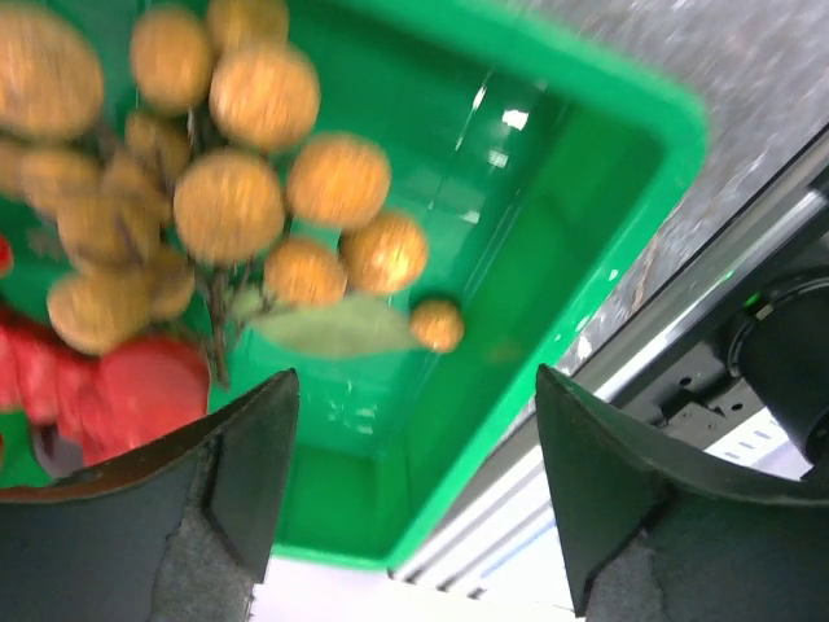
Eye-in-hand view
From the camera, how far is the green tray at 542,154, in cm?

18.8 cm.

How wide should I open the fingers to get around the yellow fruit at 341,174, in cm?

2.3 cm.

